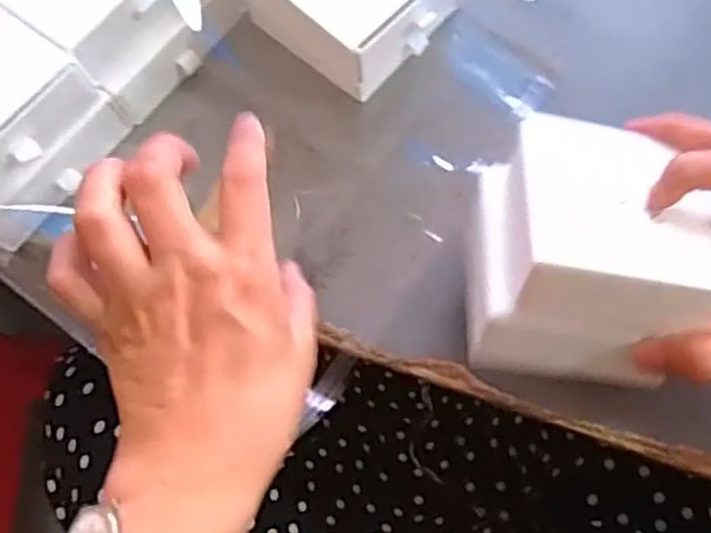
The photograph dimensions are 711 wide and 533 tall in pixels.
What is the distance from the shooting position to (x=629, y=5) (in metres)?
0.505

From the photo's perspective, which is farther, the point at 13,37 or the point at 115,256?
the point at 13,37

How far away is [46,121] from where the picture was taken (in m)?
0.403

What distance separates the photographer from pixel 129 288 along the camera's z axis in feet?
0.985

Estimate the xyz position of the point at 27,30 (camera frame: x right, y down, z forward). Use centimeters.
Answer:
(-16.1, -12.0, 39.7)

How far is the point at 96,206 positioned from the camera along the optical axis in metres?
0.293

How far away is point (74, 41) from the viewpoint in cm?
39.4

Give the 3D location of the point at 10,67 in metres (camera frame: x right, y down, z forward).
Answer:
(-0.167, -0.099, 0.392)

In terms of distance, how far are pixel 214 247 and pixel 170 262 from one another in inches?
0.66

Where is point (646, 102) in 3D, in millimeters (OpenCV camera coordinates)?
(190, -107, 474)

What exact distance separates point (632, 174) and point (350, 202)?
0.528ft

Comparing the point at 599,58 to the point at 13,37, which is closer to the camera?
the point at 13,37

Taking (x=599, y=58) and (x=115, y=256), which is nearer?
(x=115, y=256)

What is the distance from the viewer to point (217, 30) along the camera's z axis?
1.500ft

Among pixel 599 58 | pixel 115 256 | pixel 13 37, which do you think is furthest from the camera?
pixel 599 58

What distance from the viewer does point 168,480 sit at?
292mm

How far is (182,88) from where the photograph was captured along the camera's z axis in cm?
46.5

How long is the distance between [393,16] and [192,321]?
188 millimetres

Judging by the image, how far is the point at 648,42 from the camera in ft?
1.617

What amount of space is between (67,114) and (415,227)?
0.622 ft

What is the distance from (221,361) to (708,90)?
35.5 centimetres

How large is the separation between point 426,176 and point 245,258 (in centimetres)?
16.3

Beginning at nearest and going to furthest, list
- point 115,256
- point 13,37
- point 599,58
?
point 115,256 < point 13,37 < point 599,58
